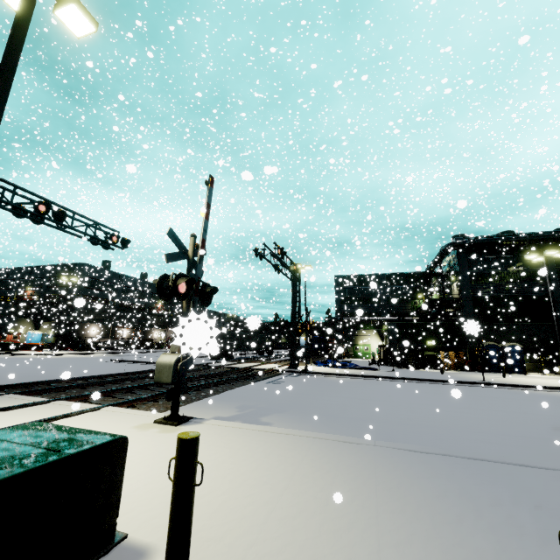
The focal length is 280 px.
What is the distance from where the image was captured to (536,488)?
4340mm

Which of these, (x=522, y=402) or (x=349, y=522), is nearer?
(x=349, y=522)

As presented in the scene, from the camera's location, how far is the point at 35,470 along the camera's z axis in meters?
2.24

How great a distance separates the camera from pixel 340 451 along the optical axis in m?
5.62

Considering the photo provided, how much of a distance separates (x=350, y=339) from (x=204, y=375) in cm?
3718

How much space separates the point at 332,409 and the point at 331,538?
7690 mm

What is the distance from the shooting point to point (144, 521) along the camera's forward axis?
3.23 meters

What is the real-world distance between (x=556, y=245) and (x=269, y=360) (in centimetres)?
3430

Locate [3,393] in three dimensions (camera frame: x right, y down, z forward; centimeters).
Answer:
(-980, 402, 994)

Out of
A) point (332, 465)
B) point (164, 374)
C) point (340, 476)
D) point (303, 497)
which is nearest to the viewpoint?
point (303, 497)

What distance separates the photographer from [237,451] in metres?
5.39

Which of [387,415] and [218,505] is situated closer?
[218,505]

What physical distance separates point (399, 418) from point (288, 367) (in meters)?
15.0

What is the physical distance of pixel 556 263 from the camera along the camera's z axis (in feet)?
98.4

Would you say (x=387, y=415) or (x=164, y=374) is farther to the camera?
(x=387, y=415)

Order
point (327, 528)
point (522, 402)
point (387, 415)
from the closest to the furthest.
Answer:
point (327, 528) → point (387, 415) → point (522, 402)

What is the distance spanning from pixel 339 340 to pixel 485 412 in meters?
39.7

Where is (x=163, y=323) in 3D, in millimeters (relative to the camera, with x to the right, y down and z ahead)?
(-28577, 10596, 68500)

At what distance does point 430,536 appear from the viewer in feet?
10.3

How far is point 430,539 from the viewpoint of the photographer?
3.10m

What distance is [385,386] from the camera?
55.8 ft

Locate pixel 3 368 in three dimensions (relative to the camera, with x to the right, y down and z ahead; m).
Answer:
(-19.32, 6.20, 19.53)

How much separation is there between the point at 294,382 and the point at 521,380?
56.7ft
